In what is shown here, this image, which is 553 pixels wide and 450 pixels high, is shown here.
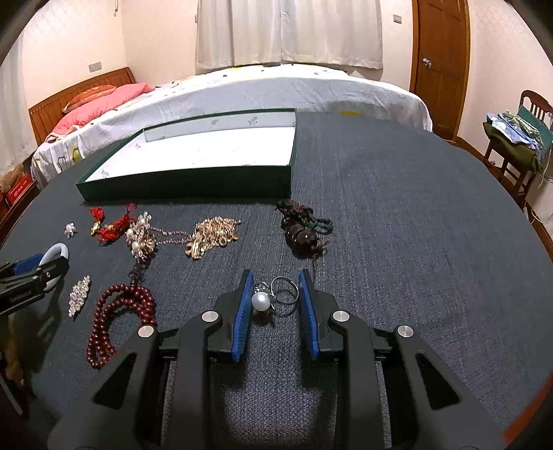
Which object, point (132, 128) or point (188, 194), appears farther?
point (132, 128)

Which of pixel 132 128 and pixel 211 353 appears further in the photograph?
pixel 132 128

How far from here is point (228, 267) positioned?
0.148 metres

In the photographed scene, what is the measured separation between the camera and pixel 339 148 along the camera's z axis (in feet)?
0.938

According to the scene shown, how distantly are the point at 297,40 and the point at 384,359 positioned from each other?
1.997 metres

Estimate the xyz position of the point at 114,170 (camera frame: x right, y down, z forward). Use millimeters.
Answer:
(-295, -94, 296)

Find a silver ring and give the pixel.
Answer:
(283, 295)

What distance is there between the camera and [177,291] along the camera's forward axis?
0.133m

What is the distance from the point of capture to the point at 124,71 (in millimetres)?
1359

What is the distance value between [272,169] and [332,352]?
149 millimetres

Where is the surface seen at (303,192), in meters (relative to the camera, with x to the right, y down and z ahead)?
(0.027, -0.029, 0.207)

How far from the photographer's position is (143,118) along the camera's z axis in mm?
548

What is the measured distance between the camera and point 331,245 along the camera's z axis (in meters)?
0.156

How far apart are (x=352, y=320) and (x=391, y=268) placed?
85 mm

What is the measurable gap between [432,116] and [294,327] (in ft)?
8.236

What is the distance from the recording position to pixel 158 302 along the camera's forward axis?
0.126m

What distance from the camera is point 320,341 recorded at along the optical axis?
0.065m

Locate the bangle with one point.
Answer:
(56, 252)

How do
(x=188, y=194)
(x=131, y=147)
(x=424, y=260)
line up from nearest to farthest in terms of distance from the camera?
(x=424, y=260) < (x=188, y=194) < (x=131, y=147)

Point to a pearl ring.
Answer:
(261, 300)
